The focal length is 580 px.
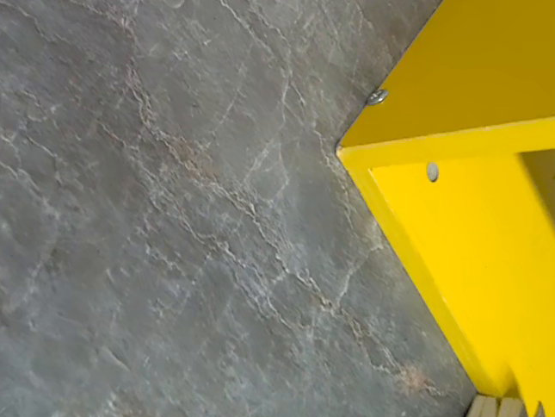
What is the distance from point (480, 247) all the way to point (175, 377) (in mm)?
185

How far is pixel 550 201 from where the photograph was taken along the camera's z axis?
384 mm

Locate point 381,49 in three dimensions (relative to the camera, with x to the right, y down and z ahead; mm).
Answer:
(50, -76, 301)

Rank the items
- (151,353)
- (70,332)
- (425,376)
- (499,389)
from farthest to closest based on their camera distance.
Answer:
(499,389), (425,376), (151,353), (70,332)

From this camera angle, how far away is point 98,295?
0.193 meters

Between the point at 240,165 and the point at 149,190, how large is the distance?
1.74 inches

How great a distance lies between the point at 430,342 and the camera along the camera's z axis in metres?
0.315

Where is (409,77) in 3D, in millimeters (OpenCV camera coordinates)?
(60, -60, 289)

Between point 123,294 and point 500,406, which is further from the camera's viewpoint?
point 500,406

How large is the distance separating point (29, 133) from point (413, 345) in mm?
210

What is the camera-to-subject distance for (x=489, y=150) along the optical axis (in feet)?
0.754

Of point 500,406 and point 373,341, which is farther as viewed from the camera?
point 500,406

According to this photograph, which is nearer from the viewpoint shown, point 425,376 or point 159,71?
point 159,71

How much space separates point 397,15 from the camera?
0.311 m

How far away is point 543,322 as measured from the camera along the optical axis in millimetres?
367

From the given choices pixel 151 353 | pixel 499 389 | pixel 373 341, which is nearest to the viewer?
pixel 151 353

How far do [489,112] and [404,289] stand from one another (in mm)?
102

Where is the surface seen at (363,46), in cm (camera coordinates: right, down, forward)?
(4.0, -7.6, 29.1)

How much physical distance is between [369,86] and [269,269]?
10.4 centimetres

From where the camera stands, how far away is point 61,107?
0.605ft

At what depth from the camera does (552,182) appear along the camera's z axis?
1.273 ft

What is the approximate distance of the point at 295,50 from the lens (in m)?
0.260

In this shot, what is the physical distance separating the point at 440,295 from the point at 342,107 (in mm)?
98
